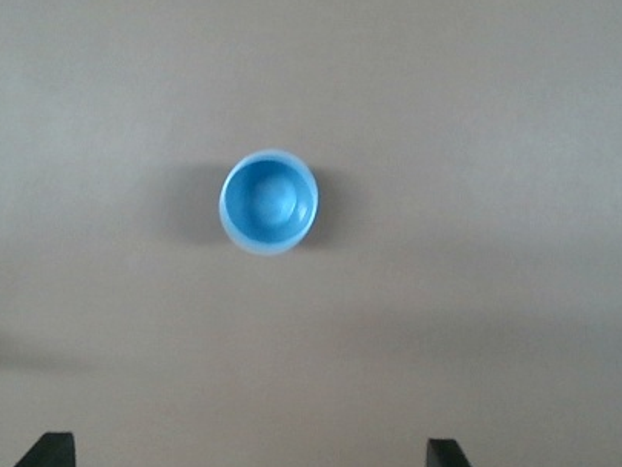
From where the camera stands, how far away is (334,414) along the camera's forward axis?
61.6cm

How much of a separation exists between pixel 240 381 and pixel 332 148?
0.836 feet

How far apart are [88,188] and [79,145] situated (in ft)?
0.14

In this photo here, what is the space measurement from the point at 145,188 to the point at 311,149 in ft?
0.55

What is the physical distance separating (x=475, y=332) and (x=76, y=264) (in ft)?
1.35

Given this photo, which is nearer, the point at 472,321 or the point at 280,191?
the point at 280,191

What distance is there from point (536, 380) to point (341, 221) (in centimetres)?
26.6

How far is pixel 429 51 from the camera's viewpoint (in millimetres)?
594

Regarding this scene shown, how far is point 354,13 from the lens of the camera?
1.923ft

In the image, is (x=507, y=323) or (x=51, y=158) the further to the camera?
(x=507, y=323)

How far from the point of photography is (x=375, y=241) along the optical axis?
1.986 ft

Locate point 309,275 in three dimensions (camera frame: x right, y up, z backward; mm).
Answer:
(-2, -43, -603)

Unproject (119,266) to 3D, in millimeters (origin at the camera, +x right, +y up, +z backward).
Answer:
(-193, -33, -589)

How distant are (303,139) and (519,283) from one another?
0.877ft

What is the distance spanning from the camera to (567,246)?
2.036 feet

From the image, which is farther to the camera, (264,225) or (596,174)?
(596,174)

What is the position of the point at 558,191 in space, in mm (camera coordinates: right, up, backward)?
(251, 43, -615)

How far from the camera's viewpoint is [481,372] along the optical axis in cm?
62.4

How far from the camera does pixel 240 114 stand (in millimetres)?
586

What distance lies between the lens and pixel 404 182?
1.978 feet

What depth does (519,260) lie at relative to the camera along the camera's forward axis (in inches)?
24.33
